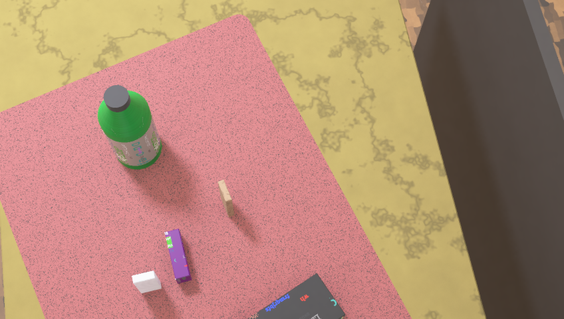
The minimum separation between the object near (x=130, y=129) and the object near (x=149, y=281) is 15.9 cm.
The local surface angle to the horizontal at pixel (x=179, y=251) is 1°.
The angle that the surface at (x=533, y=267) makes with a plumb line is 0°.
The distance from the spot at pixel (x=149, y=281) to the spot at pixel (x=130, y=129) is 18.8 cm.
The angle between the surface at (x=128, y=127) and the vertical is 31°.
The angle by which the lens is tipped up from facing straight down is 21°.
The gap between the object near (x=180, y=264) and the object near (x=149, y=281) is 2.1 cm.
